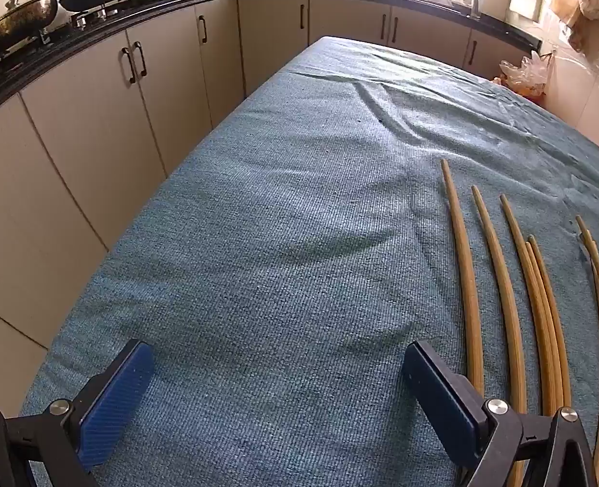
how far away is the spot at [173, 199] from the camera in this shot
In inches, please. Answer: 6.1in.
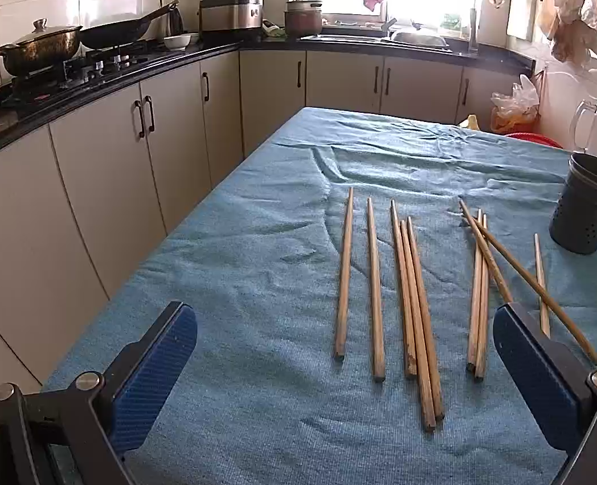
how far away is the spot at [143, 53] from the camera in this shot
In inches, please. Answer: 49.4in.
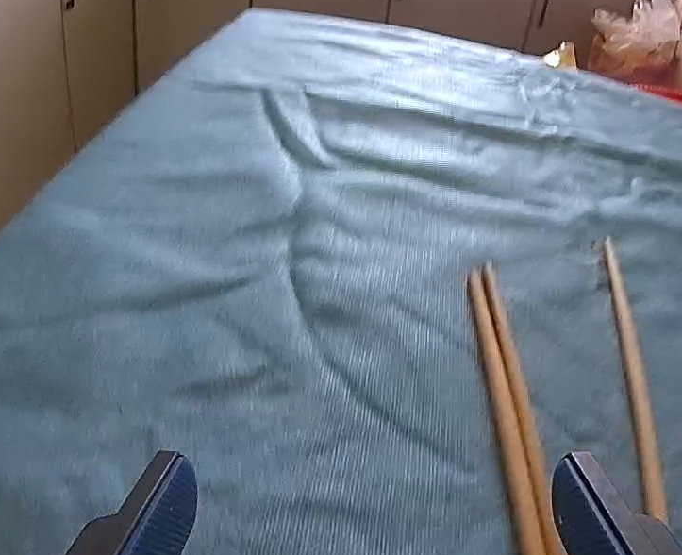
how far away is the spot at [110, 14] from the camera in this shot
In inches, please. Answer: 53.4in.
